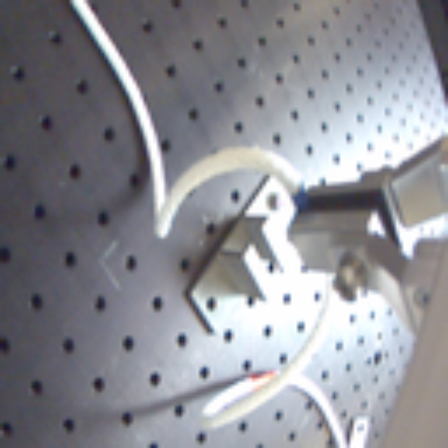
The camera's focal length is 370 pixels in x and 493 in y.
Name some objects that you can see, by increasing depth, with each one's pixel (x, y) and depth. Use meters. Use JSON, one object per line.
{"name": "metal bracket", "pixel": [257, 267], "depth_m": 0.217}
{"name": "white cable", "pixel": [299, 383], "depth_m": 0.270}

